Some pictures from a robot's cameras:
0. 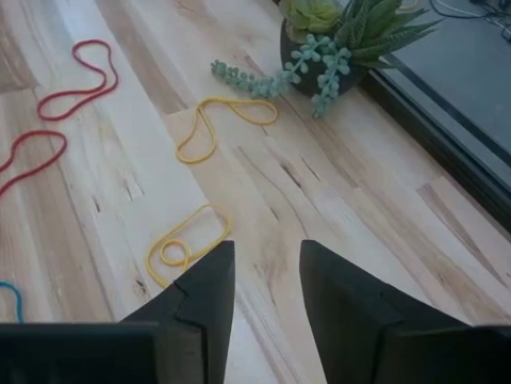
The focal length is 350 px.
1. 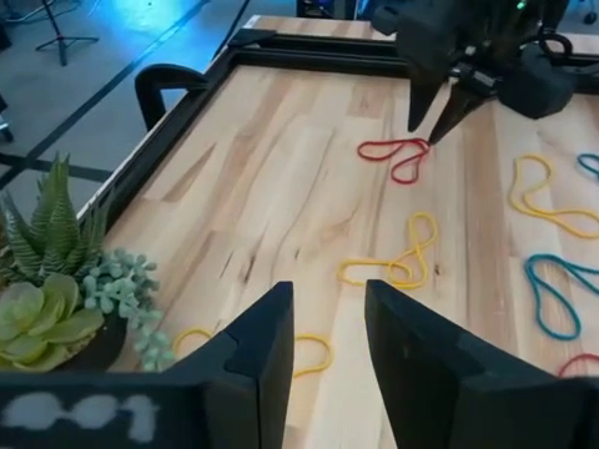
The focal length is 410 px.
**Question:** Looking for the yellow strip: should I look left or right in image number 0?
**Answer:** left

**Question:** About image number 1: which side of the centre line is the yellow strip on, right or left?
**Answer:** right

